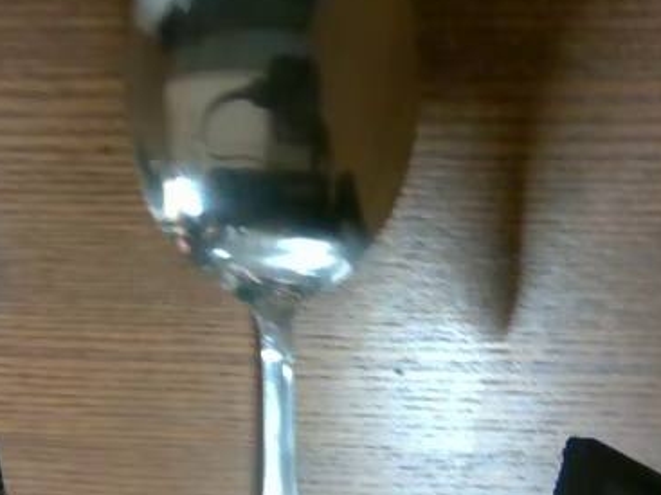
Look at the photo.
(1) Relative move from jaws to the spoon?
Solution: right 0.0 cm, up 6.2 cm and forward 0.5 cm
